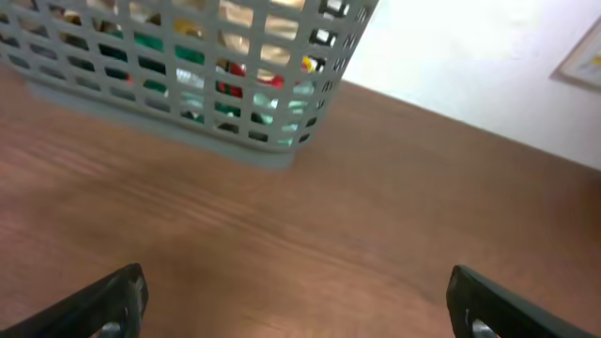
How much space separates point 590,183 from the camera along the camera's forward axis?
1.811ft

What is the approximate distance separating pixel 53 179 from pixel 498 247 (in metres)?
0.48

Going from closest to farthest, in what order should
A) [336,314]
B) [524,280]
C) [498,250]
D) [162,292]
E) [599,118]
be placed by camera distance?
[162,292] < [336,314] < [524,280] < [498,250] < [599,118]

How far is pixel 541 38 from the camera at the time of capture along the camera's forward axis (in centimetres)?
48.8

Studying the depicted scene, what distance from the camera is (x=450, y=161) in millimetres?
480

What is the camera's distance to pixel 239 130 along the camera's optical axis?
30.8cm

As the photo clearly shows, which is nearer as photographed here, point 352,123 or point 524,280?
point 524,280

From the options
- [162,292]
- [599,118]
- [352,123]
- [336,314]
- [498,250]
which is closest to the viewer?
[162,292]

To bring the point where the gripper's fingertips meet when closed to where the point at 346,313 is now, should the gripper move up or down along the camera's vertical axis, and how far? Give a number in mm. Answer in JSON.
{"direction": "down", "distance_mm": 88}

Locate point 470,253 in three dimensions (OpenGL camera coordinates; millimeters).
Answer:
(197, -97, -345)

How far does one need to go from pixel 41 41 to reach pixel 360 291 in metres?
0.37

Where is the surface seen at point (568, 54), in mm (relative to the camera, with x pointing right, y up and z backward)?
(442, 184, -493)

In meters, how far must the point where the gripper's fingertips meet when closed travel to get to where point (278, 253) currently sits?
0.19

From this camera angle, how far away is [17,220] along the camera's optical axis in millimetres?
242

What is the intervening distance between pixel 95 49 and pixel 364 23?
9.36 inches

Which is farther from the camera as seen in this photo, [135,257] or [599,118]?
[599,118]

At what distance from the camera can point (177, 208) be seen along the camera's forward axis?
28.8 cm

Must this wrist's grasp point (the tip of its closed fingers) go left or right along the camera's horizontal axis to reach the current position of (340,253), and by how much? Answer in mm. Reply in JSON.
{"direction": "right", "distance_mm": 42}

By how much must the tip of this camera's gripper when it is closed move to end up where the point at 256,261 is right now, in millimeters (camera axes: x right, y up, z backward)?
(-36, -48, -174)

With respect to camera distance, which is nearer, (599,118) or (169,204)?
(169,204)

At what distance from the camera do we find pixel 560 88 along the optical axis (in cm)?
52.8

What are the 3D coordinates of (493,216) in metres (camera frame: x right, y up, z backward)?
(0.263, -0.065, -0.406)

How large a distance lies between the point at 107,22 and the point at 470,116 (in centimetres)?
60.6

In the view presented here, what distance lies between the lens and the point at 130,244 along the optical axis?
9.88 inches

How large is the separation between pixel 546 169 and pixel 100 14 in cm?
69.4

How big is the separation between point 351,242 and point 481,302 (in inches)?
9.33

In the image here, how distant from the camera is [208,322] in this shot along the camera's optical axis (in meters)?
0.22
